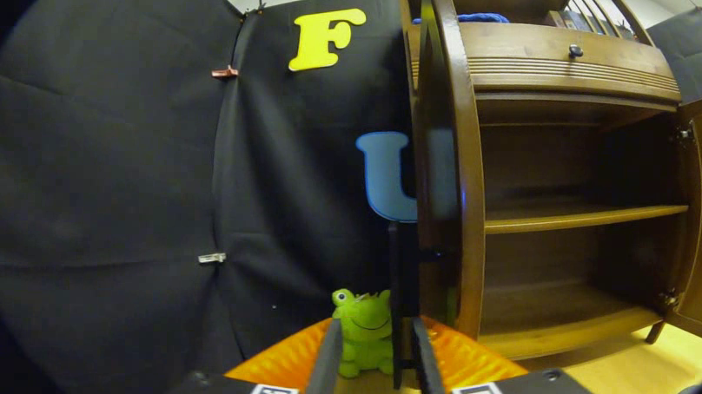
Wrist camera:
pixel [274, 111] depth value: 931 mm.
the green frog toy @ [364, 328] camera distance: 520 mm.
Euclidean distance the green frog toy @ [364, 328] to pixel [228, 51]: 1173 mm.
pixel [366, 60] depth (from camera): 877 mm.
